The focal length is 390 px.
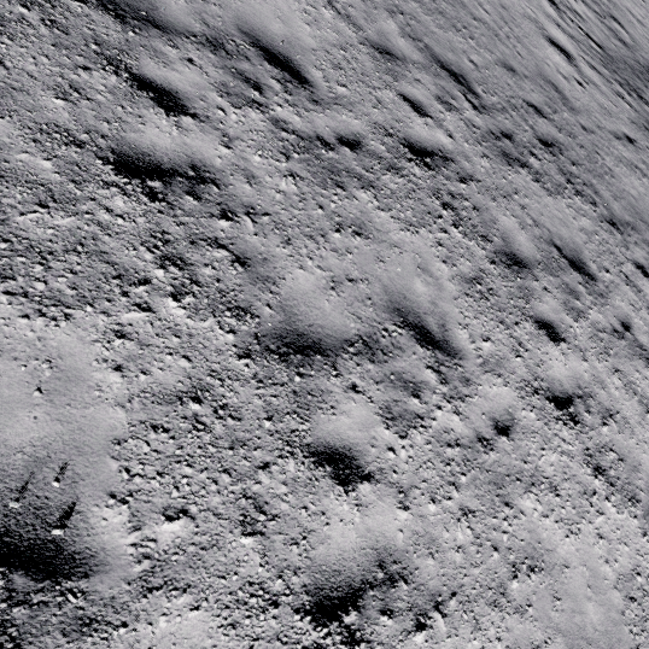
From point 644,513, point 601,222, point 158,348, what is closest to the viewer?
point 158,348

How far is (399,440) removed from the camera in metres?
3.87

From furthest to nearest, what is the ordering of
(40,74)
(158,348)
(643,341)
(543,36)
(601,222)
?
(543,36) > (601,222) > (643,341) > (40,74) > (158,348)

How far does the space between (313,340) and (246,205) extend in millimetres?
1576

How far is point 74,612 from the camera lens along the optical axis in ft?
7.32

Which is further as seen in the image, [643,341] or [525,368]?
[643,341]

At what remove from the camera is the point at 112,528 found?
8.08 ft

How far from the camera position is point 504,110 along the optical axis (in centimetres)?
809

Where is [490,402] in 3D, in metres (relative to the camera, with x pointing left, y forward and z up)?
(-1.98, 4.69, -0.95)

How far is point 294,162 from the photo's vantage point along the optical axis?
464 centimetres

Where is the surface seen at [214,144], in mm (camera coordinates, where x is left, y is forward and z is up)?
(1186, 4144, 1913)

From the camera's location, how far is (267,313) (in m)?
3.65

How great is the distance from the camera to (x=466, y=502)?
3.99 m

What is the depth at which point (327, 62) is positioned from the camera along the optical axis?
5.76 metres

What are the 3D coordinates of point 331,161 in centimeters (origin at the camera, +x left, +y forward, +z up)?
(-7, 495, 205)

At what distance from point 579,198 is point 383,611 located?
27.4ft

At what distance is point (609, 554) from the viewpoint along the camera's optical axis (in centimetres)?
474

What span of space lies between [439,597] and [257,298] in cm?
320

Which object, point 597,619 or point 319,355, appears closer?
point 319,355

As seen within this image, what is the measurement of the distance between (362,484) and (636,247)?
8492mm

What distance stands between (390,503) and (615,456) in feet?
12.9

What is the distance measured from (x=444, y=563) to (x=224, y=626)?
2092 millimetres

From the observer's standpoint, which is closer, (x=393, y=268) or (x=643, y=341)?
(x=393, y=268)
